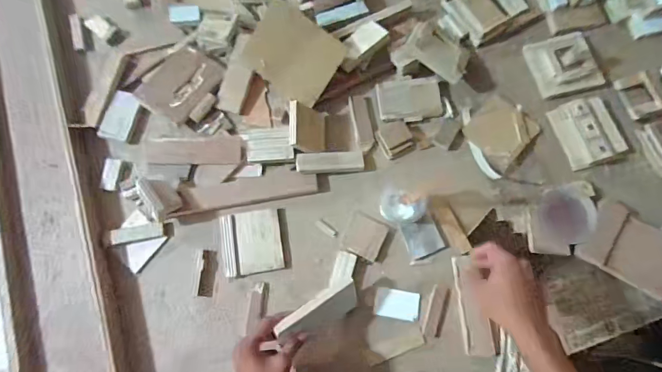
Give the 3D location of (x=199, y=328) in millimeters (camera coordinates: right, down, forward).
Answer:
(-223, 242, 614)

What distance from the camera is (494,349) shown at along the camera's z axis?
58.6cm

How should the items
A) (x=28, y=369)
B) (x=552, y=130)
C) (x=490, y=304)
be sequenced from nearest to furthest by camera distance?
(x=490, y=304) → (x=28, y=369) → (x=552, y=130)

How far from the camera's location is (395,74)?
716 mm

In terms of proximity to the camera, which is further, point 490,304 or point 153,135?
point 153,135

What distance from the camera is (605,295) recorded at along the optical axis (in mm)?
607

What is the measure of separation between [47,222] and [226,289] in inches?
13.91

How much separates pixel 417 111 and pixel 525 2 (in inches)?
13.54

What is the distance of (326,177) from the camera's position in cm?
67.6

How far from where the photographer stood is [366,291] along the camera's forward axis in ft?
2.033

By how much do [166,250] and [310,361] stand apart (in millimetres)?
320

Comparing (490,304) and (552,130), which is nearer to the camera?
(490,304)

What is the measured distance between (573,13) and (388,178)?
515 mm

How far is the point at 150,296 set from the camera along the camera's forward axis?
630 millimetres

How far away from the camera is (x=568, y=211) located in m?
0.635

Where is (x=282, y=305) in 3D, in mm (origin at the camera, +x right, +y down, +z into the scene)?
(-84, 206, 622)

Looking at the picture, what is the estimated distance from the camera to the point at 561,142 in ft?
2.263

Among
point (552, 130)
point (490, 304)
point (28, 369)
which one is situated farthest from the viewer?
point (552, 130)

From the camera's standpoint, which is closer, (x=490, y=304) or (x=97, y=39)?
(x=490, y=304)

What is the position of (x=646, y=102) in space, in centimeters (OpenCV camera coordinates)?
(58.8, -15.7, 67.5)

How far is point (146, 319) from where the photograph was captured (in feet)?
2.036

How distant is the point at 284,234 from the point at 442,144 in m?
0.341

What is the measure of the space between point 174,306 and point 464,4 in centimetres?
79.3
